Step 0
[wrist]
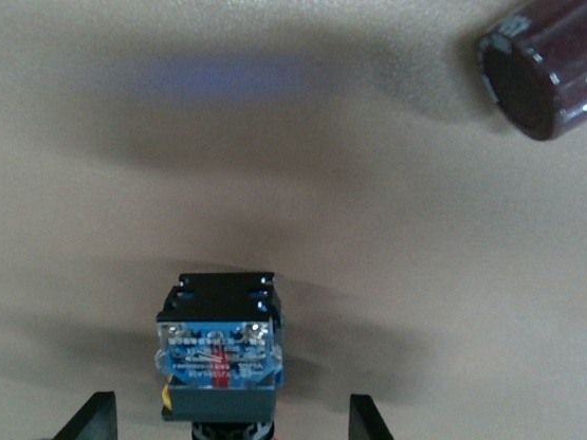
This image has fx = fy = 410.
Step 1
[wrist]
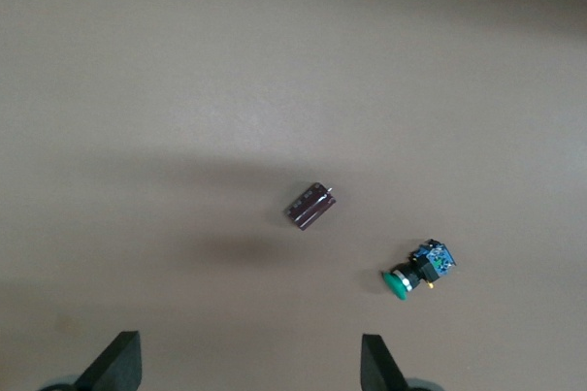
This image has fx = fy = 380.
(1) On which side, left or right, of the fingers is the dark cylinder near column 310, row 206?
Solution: right
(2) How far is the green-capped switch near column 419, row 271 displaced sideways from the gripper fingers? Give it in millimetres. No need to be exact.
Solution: right by 180
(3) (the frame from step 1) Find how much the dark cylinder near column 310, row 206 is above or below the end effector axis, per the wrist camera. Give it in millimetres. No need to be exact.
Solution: up by 29
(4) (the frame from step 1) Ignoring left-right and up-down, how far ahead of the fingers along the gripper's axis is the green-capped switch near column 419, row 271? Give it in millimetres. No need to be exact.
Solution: 275
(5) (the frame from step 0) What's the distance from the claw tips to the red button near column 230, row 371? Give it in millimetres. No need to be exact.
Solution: 50
